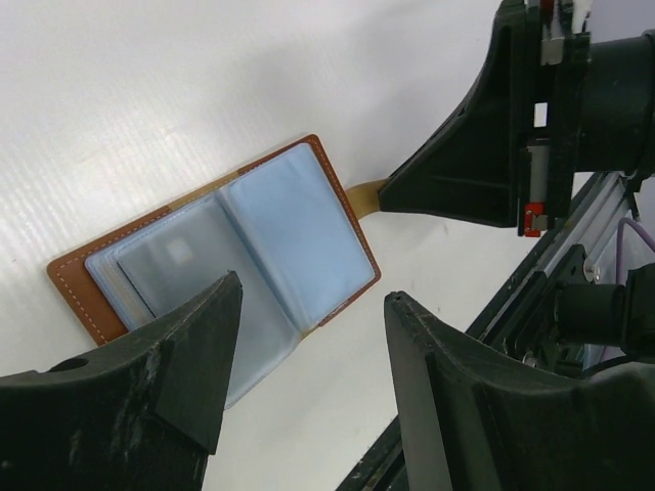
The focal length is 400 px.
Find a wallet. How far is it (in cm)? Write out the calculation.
Location: (276, 222)
Endpoints: (196, 190), (281, 361)
Size in the image = √((281 − 196)² + (361 − 190)²) = 191 px
True size ≈ 10.1 cm
Depth = focal length × true size ÷ size in the image = 400 × 10.1 ÷ 191 = 21.2 cm
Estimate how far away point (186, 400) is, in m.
0.095
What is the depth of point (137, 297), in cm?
17.5
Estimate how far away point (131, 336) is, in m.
0.098
